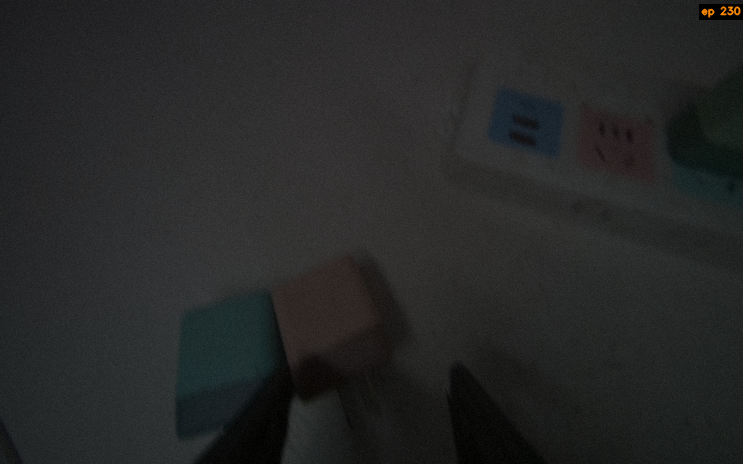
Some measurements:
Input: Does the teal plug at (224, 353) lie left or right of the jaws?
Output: left
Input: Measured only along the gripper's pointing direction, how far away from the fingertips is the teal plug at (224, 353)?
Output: 0.01 meters
